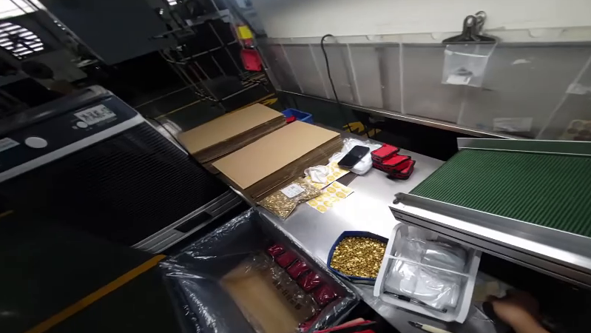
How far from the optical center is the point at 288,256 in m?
0.845

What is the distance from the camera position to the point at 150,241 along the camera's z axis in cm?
130.0

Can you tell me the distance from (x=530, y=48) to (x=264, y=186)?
885 mm

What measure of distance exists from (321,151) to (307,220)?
0.391m

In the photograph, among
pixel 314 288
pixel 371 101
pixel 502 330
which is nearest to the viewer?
pixel 502 330

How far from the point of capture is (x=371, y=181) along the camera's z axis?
2.954ft

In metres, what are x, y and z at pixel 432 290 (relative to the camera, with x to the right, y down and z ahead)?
(0.323, 0.391, 0.435)

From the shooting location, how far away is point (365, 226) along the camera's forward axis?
0.784 metres

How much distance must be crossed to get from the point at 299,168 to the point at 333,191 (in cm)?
19.3

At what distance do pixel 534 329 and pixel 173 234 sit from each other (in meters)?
1.506

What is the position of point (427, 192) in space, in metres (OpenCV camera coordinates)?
(0.351, 0.087, 0.553)

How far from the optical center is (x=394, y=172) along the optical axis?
818mm

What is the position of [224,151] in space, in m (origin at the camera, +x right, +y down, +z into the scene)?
(-0.323, -0.081, 1.224)

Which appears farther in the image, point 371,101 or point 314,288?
point 371,101

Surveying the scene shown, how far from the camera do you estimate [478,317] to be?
14.80 inches

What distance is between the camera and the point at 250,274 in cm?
87.9

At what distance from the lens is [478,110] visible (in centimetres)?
63.9

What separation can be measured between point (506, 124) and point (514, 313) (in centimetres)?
61.1

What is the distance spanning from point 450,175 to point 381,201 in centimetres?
33.3

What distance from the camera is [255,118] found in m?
1.326

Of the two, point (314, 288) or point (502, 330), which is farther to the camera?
point (314, 288)

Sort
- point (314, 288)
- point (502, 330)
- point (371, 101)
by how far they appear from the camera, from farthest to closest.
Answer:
point (371, 101)
point (314, 288)
point (502, 330)
